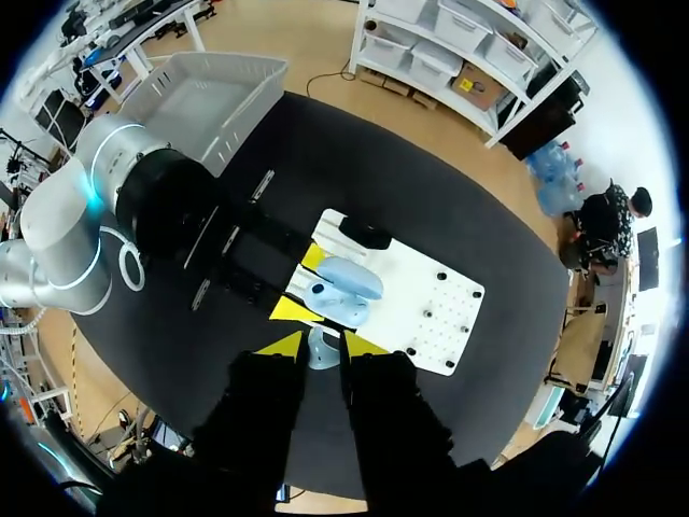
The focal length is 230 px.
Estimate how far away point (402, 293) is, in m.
0.309
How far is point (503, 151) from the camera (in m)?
1.278
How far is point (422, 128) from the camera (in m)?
1.244
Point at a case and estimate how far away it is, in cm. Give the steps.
Position in the image: (345, 283)
Edge pixels: (330, 319), (358, 264)
Size in the image = √((358 - 330)² + (319 - 264)²) = 62 px
Actual size ≈ 4.2 cm
Depth = focal length × actual size / size in the image = 230 × 4.2 / 62 = 15.6 cm
